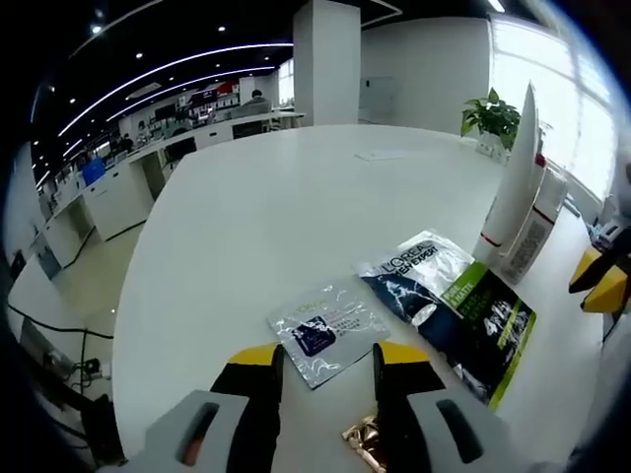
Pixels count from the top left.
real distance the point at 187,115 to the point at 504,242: 5.081 metres
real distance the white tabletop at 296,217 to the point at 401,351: 0.183 metres
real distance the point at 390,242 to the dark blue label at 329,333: 0.111 metres
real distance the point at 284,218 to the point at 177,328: 0.161 metres
